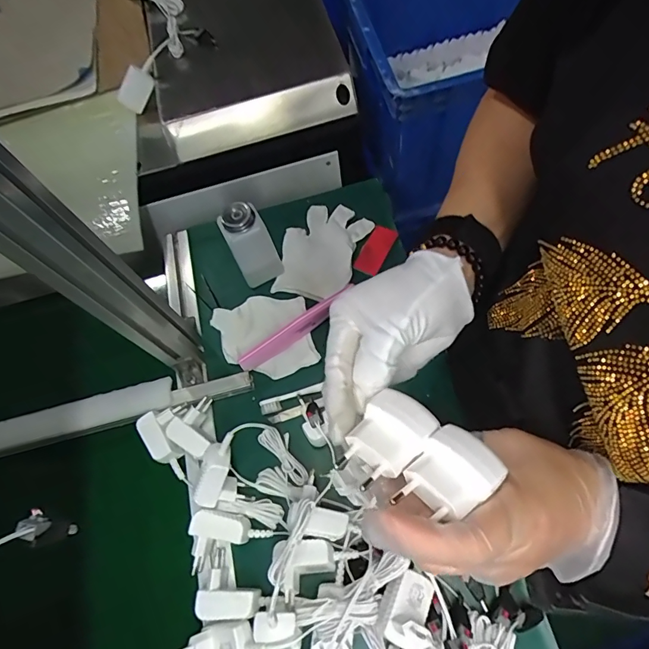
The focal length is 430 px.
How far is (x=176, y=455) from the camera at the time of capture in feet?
1.64

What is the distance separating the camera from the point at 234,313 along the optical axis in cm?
56.8

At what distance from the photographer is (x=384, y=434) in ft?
0.76

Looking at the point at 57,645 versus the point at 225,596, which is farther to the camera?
the point at 57,645

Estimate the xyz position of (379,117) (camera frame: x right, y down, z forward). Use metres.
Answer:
(0.093, -0.351, 0.726)

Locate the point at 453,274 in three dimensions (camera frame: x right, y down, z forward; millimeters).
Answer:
(82, -32, 271)

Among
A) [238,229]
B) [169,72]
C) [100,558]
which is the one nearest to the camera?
[238,229]

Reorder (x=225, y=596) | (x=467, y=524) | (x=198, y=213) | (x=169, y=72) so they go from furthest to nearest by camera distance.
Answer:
1. (x=198, y=213)
2. (x=169, y=72)
3. (x=225, y=596)
4. (x=467, y=524)

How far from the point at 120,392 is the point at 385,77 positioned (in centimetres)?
55.5

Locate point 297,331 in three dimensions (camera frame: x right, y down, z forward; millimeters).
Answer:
(-34, 9, 541)

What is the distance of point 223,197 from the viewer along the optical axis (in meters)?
0.74

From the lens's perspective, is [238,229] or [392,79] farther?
[392,79]

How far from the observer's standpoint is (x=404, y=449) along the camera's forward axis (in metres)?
0.23

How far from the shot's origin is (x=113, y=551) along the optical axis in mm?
561

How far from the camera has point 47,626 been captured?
0.52 metres

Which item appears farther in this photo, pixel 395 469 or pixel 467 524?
pixel 395 469

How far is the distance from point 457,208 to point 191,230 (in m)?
0.42

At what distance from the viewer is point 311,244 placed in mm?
614

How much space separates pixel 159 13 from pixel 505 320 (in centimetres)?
79.2

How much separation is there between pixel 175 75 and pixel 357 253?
0.40m

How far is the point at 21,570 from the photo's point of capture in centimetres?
51.3

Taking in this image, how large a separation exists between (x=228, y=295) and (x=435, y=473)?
489 millimetres

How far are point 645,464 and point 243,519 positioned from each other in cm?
38.0
